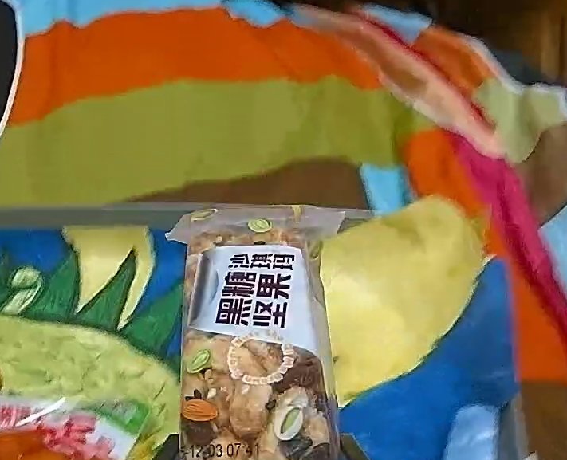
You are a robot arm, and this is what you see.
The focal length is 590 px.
Question: Estimate depth: the point at (35, 344). I need it in cm.
Answer: Around 28.7 cm

Question: Nearer to camera: the point at (46, 442), or the point at (1, 121)?
Answer: The point at (46, 442)

Question: In three-dimensional space, how far apart are the point at (46, 442) and the point at (1, 121), in cm?
Answer: Around 26.9 cm

